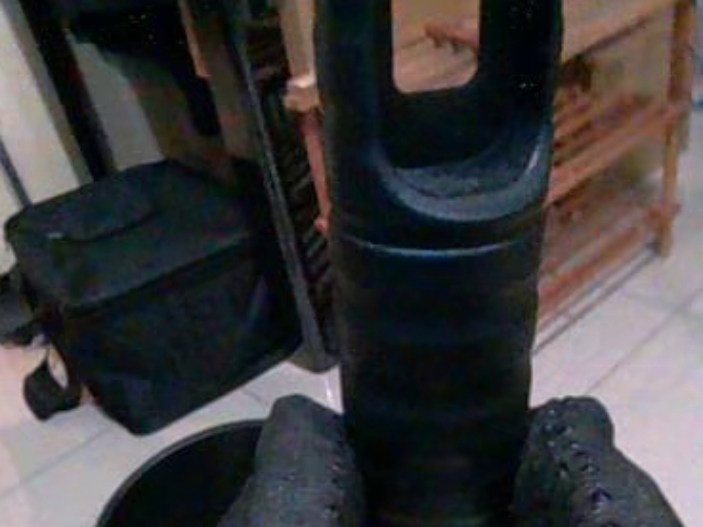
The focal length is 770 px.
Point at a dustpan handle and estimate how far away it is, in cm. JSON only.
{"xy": [434, 302], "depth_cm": 7.8}
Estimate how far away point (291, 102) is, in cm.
96.9
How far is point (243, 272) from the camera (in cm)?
114.5
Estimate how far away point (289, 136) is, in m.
1.030
